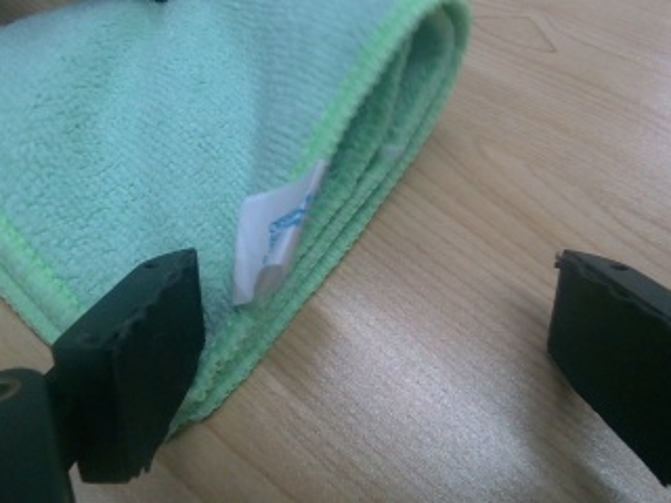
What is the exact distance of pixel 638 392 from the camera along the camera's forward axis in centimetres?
6.8

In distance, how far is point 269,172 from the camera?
9.1cm

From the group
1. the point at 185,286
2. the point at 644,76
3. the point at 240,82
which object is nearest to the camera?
the point at 185,286

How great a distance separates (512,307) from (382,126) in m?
0.052

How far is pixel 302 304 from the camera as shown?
0.109 metres

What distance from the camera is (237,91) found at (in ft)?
0.333

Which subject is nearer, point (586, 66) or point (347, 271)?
point (347, 271)

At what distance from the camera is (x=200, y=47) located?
107 millimetres

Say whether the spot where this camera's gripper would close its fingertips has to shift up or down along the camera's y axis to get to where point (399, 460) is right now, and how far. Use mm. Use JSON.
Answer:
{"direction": "down", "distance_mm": 34}

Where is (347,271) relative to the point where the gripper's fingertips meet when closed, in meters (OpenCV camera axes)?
(-0.006, -0.004, 0.001)

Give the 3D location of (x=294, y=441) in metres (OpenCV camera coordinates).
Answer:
(-0.009, 0.040, 0.095)

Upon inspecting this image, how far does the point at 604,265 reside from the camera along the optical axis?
0.079 metres

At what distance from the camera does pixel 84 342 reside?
0.060 meters

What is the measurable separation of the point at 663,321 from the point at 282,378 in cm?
7.2

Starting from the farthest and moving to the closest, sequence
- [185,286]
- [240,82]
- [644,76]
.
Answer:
[644,76]
[240,82]
[185,286]

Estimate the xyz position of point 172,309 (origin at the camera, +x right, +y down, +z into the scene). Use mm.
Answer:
(-27, 10, 76)

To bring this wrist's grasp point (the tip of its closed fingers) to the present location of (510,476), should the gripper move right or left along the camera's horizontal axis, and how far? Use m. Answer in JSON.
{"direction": "right", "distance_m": 0.026}

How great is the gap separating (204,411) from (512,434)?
0.064 m

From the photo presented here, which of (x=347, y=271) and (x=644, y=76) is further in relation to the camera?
(x=644, y=76)

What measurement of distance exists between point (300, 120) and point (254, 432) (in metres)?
0.066

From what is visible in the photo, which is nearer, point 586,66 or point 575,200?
point 575,200

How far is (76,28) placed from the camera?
12.2 cm

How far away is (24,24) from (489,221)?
0.452 feet

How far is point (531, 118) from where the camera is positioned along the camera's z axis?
0.442ft

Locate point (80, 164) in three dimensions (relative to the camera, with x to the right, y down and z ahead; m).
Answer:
(-0.058, -0.020, 0.102)

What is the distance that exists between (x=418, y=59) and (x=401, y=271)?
0.159 ft

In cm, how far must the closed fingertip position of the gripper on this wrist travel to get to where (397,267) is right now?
0.8
